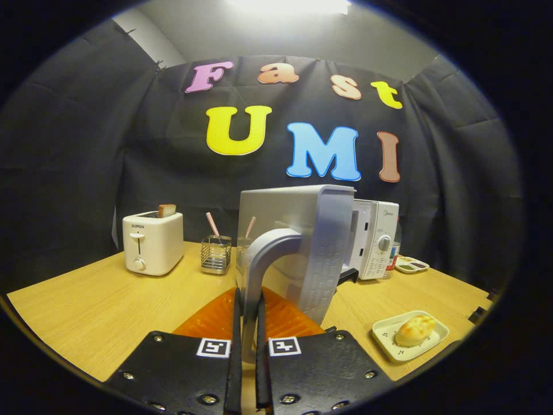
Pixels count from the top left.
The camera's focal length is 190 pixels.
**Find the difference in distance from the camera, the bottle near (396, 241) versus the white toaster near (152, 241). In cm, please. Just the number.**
9.0

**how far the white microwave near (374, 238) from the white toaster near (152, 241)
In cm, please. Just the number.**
55.2

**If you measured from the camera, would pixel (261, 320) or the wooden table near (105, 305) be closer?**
pixel (261, 320)

